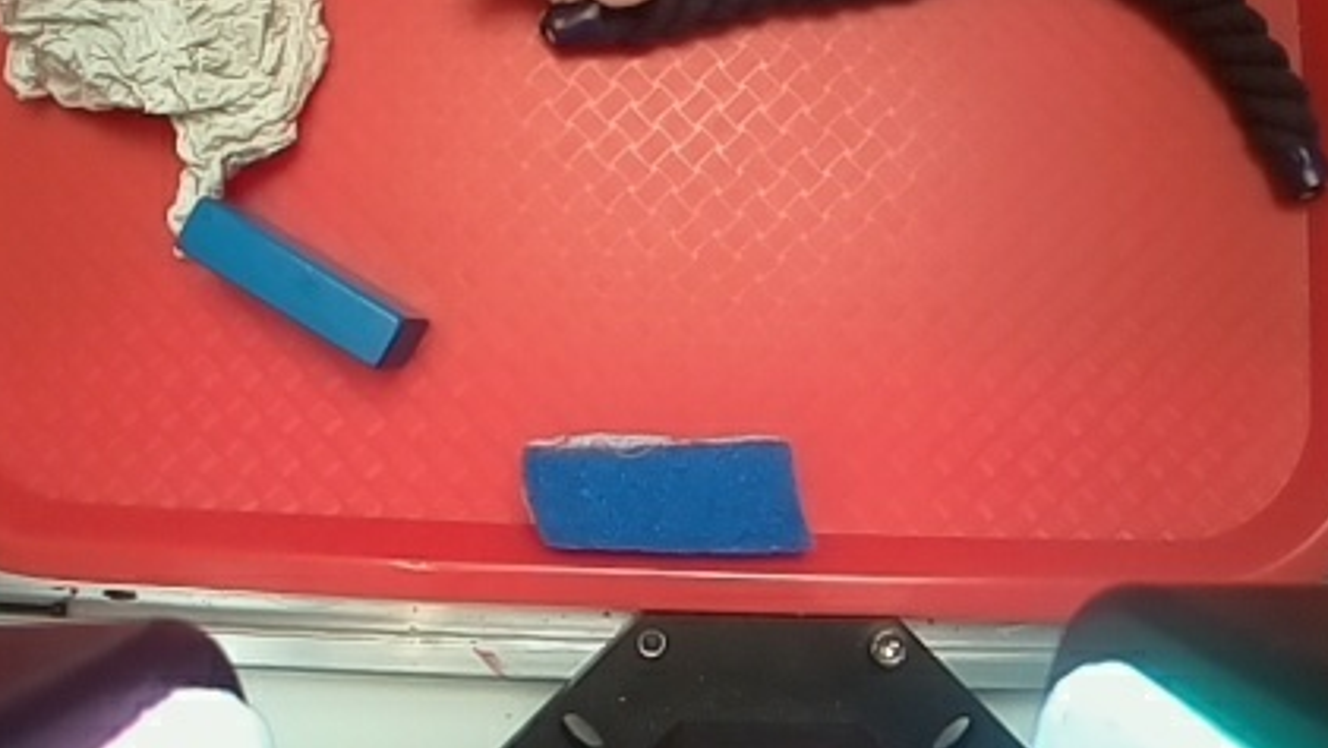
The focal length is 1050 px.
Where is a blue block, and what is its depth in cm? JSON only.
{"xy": [301, 285], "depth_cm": 25.7}
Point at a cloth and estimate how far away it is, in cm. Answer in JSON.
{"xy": [162, 33], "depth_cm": 26.8}
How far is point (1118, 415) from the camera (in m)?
0.274
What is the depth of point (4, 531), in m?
0.270
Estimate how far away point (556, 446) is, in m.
0.265
